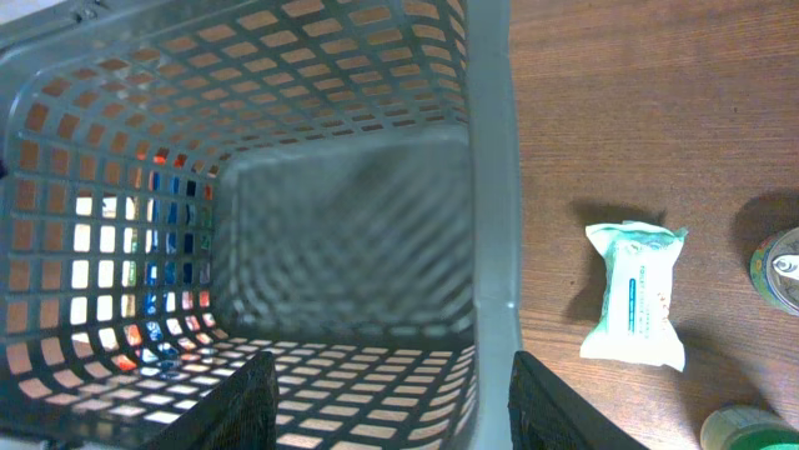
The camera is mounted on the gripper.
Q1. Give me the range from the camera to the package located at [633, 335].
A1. Approx. 34.2 cm.

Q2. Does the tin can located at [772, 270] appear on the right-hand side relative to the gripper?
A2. Yep.

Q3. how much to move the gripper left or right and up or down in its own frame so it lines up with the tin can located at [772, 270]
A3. 29.6 cm right and 9.4 cm down.

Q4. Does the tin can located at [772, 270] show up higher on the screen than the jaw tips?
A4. Yep.

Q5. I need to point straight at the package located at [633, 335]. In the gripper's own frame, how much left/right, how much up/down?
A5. 20.1 cm right and 15.7 cm down.

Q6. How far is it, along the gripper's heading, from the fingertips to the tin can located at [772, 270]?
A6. Approx. 20.4 cm.

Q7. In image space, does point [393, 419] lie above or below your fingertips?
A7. Below.

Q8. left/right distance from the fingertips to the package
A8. 20.1 cm right.

